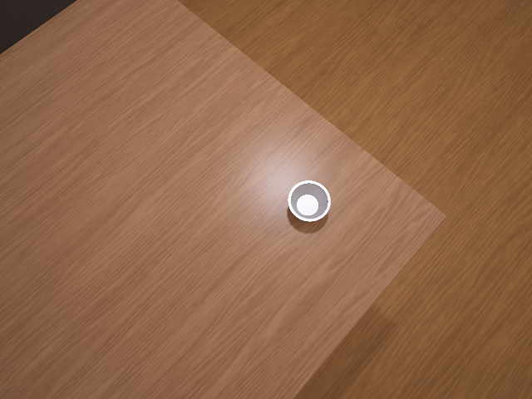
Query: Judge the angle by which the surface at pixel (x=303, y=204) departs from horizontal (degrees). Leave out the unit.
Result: 0
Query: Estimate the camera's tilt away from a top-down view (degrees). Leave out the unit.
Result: 16
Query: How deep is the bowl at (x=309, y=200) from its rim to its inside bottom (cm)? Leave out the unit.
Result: 3
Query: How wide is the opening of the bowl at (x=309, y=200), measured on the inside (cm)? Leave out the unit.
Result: 7
